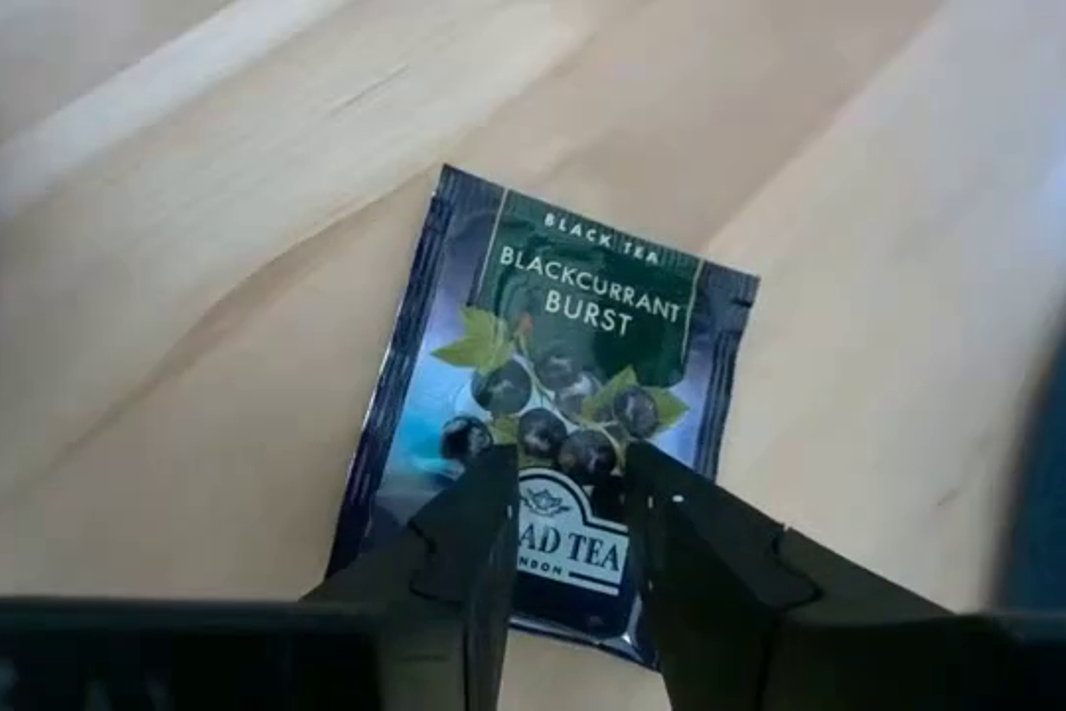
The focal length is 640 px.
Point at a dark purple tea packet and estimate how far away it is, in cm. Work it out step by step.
Location: (569, 334)
Edges: (383, 367), (716, 466)
Apparent size = √((716 - 383)² + (466 - 367)²) = 347 px
Actual size ≈ 6.3 cm
Depth = focal length × actual size / apparent size = 640 × 6.3 / 347 = 11.6 cm
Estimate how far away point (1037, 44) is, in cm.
15.5
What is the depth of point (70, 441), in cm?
9.7
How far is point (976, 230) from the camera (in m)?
0.142
